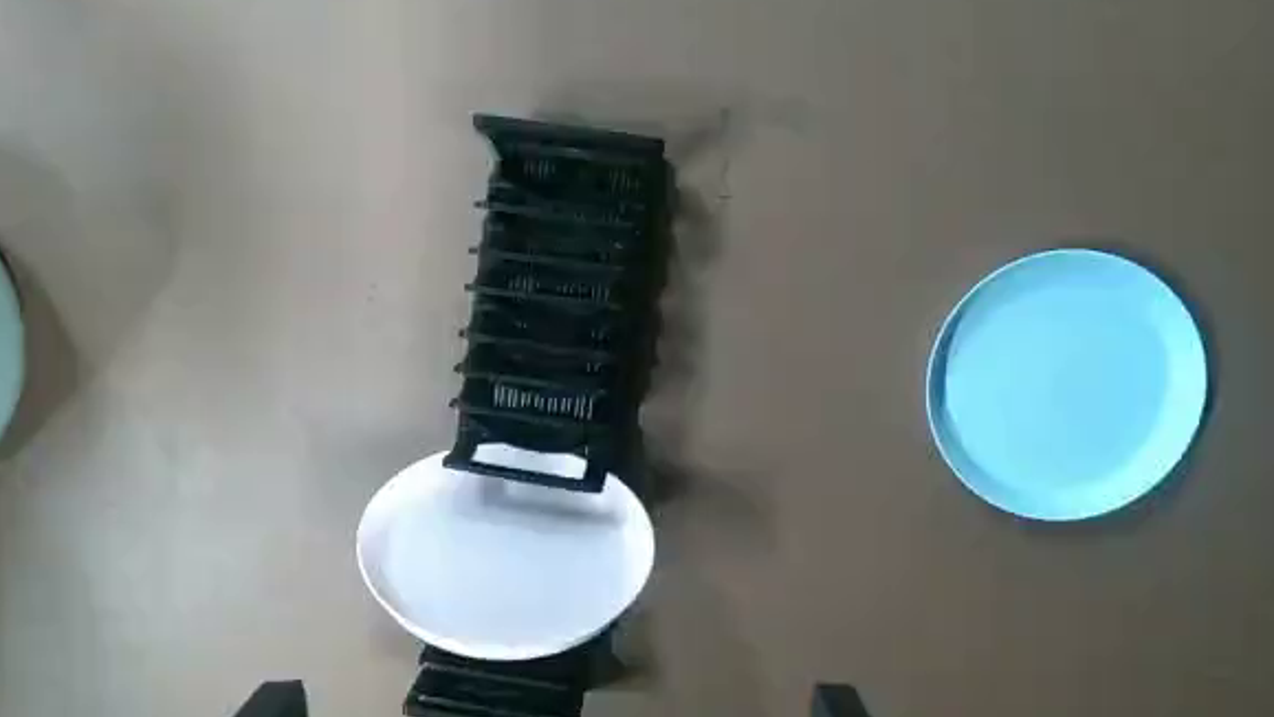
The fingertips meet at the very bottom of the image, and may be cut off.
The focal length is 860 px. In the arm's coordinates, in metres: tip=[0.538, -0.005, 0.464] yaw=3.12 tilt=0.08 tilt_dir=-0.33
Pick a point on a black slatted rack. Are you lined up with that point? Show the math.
Black slatted rack: at (573, 247)
Going straight down, the gripper lands at: (649, 409)
Offset right in the picture ≈ -0.050 m
Offset up in the picture ≈ 0.113 m
Picture right, in the arm's axes = (cos(yaw), sin(yaw)) = (cos(3.12), sin(3.12)) = (-1.000, 0.022)
Picture up, in the arm's axes = (-sin(yaw), cos(yaw)) = (-0.022, -1.000)
Move = offset right × picture right + offset up × picture up = -0.050 × (-1.000, 0.022) + 0.113 × (-0.022, -1.000) = (0.048, -0.114) m
Goal = tip + move = (0.538, -0.005) + (0.048, -0.114) = (0.586, -0.119) m
Length of the move = √(0.048² + (-0.114)²) = 0.124 m
Lined up (within 0.02 m)? 0.124 ≥ 0.02, so no
